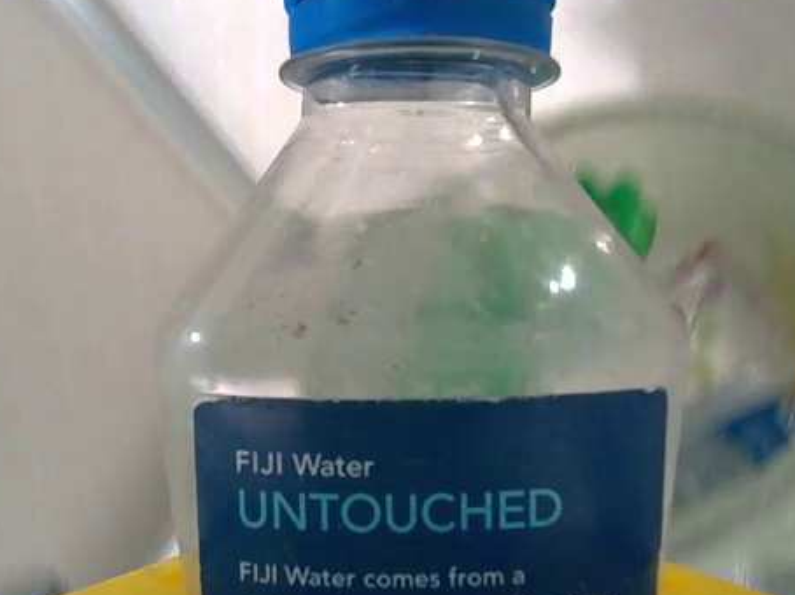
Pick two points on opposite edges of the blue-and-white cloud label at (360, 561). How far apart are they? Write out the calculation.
Real span ≈ 4.1 cm
Edges: (200, 561), (657, 561)
Span in pixels = 657 − 200 = 457 px
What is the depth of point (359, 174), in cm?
7.0
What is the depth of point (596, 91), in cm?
59.3
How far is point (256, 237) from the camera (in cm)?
6.9
